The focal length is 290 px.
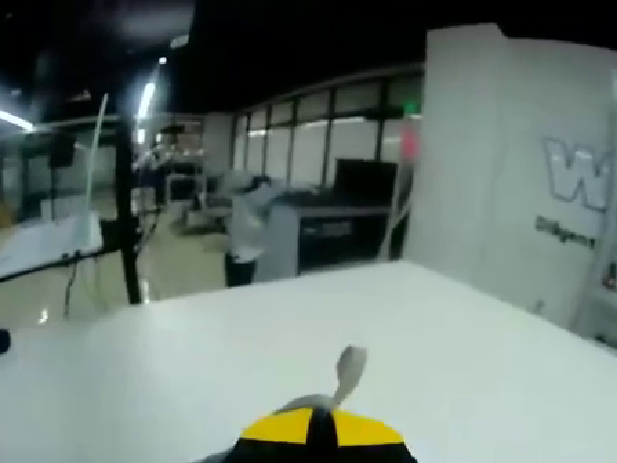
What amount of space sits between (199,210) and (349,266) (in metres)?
2.389

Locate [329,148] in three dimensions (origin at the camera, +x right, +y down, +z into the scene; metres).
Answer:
(0.304, -1.256, 4.288)

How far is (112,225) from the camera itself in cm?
53.3

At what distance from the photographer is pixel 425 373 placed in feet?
1.165

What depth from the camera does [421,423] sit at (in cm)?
26.2

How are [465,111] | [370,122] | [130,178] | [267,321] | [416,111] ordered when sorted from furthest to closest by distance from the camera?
[370,122]
[416,111]
[465,111]
[130,178]
[267,321]

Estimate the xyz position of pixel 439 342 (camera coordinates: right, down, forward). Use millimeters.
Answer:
(228, 185, 443)

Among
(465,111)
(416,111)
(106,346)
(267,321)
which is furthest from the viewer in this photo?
(416,111)

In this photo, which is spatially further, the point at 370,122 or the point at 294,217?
the point at 370,122

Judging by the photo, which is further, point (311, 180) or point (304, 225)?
point (311, 180)

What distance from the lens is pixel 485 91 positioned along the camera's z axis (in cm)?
190.3

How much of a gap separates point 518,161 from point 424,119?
89.5 centimetres

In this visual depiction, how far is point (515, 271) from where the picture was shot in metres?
1.893

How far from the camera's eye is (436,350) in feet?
1.362

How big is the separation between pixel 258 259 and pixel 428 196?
154.1cm

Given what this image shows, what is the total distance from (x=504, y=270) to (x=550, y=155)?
1022mm

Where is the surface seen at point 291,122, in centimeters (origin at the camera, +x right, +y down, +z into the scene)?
(-29.5, -194.9, 494.5)

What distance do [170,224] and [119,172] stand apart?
4.071m

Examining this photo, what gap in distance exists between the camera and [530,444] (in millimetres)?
200

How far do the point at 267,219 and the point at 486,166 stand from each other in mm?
1810

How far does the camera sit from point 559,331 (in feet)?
1.583

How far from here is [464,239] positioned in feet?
7.187
